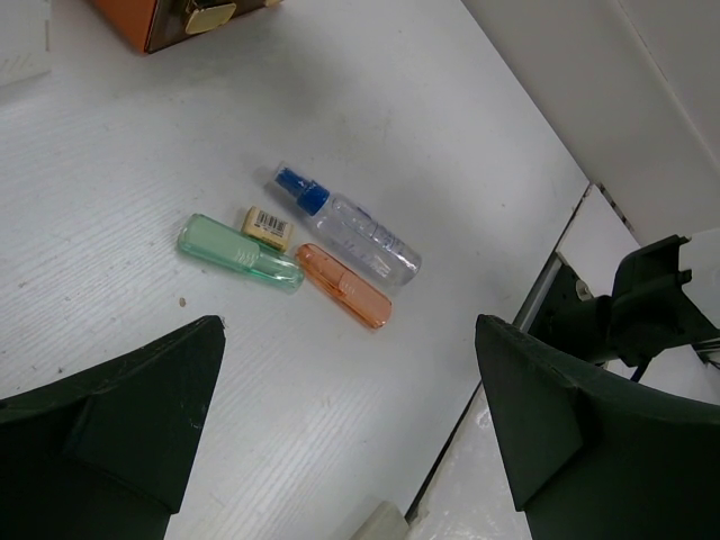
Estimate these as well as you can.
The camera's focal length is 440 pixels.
1. Is the spot at pixel column 3, row 366 farther from the camera than the spot at pixel column 695, row 282, or is it the other way around? Tell me briefly.
That would be the spot at pixel column 695, row 282.
2. Is the spot at pixel column 393, row 188 farther from the camera than the spot at pixel column 1, row 208, or is it the other way around? Tell me briefly.
That would be the spot at pixel column 393, row 188.
3. Is the spot at pixel column 351, row 503 farther from the camera than the spot at pixel column 599, row 177, or is it the other way around? Tell me briefly.
That would be the spot at pixel column 599, row 177.
4. What depth does the camera see the spot at pixel column 131, row 478 at, in cm? Tell me briefly.
9.0 centimeters or so.
5. need distance the spot at pixel column 393, row 188 to the spot at pixel column 351, row 503
[cm] Tell me briefly.
It's about 26.0 centimeters.
6. Could you work out the distance between the spot at pixel column 695, row 282 and the spot at pixel column 3, row 366, in cm? Tell me briefly.
About 44.0 centimeters apart.
7. Please give distance of the spot at pixel column 1, row 208 from the spot at pixel column 599, row 177. [cm] Tell me briefly.
About 69.0 centimeters, straight-line.
